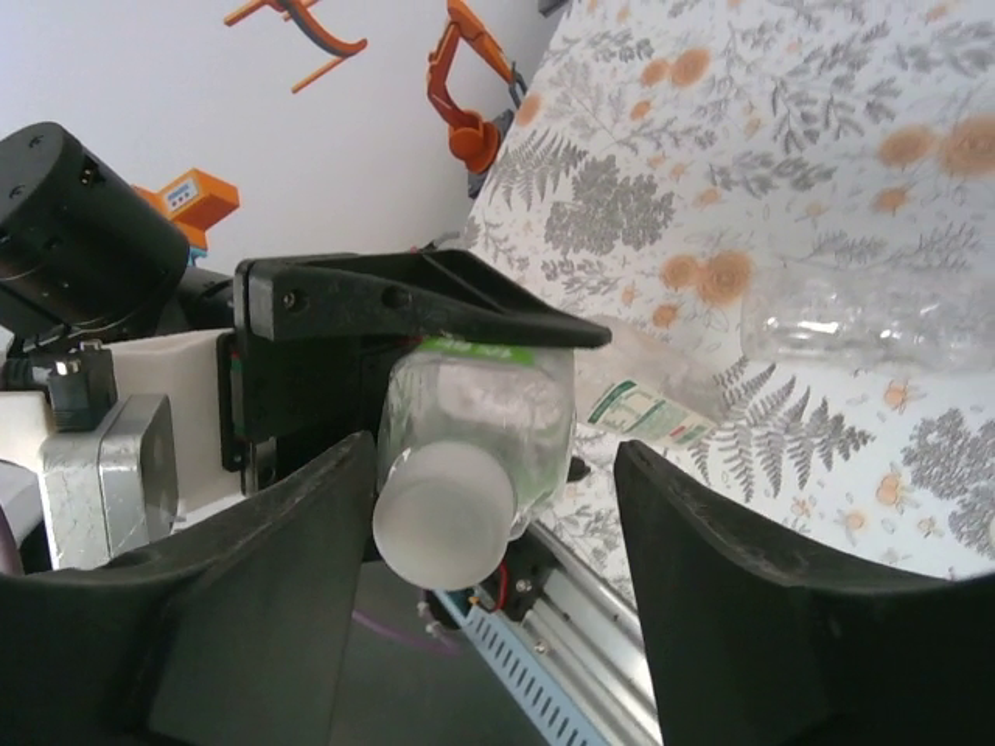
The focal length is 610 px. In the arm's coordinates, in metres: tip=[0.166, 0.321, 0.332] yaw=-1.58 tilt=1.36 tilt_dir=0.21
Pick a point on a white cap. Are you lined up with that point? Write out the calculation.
White cap: at (443, 521)
Spot straight below the gripper: (893, 552)
Offset right in the image ≈ -0.022 m
Offset up in the image ≈ -0.014 m, after correcting for the viewing angle (in raw pixels, the point is above the landing spot)
Image right, in the arm's axes = (cos(yaw), sin(yaw)) = (cos(-1.58), sin(-1.58)) = (-0.009, -1.000)
Image up, in the arm's axes = (-sin(yaw), cos(yaw)) = (1.000, -0.009)
Move = offset right · image right + offset up · image up = -0.022 · (-0.009, -1.000) + (-0.014) · (1.000, -0.009) = (-0.014, 0.022) m
New position = tip + move = (0.166, 0.321) + (-0.014, 0.022) = (0.152, 0.343) m
Length of the move = √((-0.014)² + 0.022²) = 0.026 m
Lined up (within 0.02 m)? 0.026 ≥ 0.02, so no
